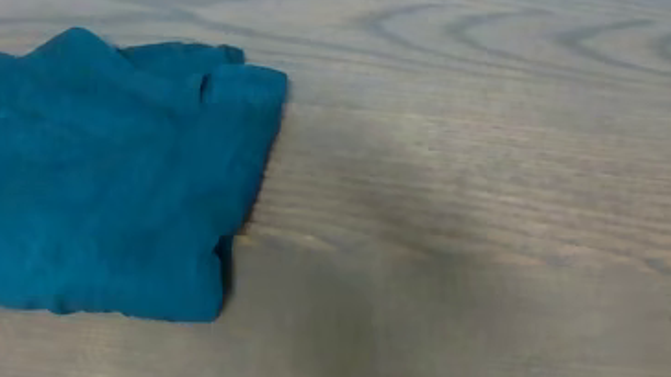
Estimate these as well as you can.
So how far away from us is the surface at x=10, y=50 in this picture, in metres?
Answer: about 0.589 metres
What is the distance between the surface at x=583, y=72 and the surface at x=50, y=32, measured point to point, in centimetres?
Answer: about 51.5 centimetres
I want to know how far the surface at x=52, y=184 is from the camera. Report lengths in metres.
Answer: about 0.448 metres
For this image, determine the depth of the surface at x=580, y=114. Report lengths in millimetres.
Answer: about 529 millimetres
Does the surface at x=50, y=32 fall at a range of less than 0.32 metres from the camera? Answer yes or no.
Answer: no
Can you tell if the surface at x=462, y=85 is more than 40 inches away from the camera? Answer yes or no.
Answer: no
